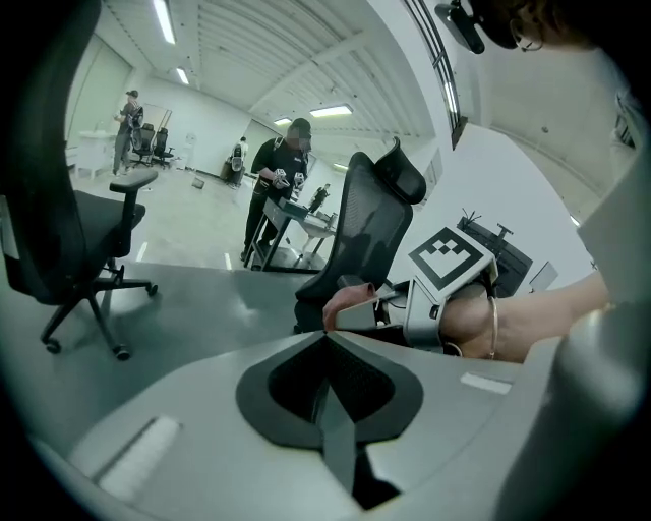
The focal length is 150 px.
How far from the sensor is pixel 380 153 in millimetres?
3314

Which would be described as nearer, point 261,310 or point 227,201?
point 261,310

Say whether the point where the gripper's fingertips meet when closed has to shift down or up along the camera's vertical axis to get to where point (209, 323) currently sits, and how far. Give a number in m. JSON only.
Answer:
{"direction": "down", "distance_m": 0.303}

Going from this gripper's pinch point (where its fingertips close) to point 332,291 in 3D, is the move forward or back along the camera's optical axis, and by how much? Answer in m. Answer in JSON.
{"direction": "forward", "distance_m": 0.475}

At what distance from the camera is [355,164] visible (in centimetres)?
44.8

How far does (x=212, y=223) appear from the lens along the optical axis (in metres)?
2.042

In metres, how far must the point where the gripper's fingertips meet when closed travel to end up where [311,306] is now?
0.464

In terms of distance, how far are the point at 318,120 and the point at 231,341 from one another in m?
4.603

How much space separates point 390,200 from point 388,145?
2974mm

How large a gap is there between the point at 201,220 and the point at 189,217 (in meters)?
0.193

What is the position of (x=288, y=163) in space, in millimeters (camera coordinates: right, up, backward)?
(-377, 964, -1420)

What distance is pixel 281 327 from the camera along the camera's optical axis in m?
0.928

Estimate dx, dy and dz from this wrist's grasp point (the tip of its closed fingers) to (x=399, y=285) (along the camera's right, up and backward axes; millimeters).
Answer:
(63, 26, -27)

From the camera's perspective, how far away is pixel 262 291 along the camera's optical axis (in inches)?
43.64

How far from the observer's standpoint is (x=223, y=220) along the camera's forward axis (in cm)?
230.3

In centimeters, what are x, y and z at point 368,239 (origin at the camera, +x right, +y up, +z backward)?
(17.4, 6.8, -59.7)

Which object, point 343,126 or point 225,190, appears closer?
point 343,126

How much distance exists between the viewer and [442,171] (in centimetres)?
213.3

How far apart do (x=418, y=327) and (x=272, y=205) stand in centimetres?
144.0

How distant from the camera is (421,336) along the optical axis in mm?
101

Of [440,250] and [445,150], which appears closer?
[440,250]

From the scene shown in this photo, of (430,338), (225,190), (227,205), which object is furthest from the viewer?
(225,190)

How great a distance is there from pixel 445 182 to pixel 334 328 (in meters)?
3.171

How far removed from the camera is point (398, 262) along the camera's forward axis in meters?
2.642

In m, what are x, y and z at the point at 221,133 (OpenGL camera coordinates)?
(-3.268, 3.882, -3.510)

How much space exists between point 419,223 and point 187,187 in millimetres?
4821

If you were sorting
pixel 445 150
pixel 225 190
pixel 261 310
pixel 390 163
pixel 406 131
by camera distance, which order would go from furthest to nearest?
pixel 225 190, pixel 406 131, pixel 445 150, pixel 261 310, pixel 390 163
